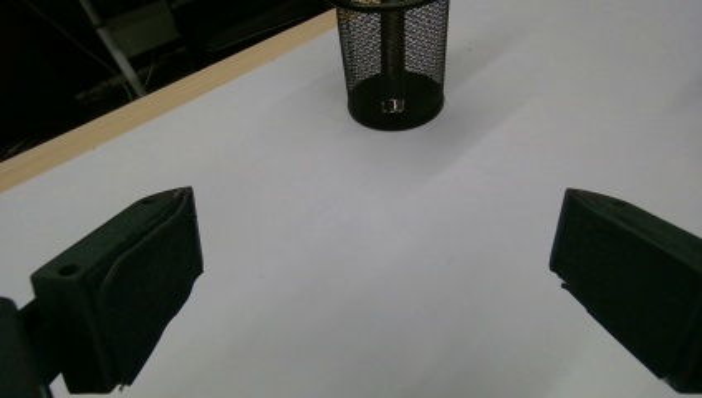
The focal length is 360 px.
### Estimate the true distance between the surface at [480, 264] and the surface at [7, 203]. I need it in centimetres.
The Euclidean distance from the surface at [480, 264] to the surface at [7, 203] measures 35.8 cm.

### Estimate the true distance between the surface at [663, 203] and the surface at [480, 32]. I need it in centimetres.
The Euclidean distance from the surface at [663, 203] to the surface at [480, 32] measures 25.2 cm.

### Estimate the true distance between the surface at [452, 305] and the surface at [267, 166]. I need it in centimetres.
The Euclidean distance from the surface at [452, 305] to the surface at [267, 166] measures 16.9 cm.

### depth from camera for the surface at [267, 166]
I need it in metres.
The camera is separated from the surface at [267, 166] by 0.278 m.

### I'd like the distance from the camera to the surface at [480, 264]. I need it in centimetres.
The surface at [480, 264] sits 20.2 cm from the camera.

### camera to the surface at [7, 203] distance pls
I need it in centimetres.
In camera coordinates, the surface at [7, 203] has a depth of 28.4 cm.

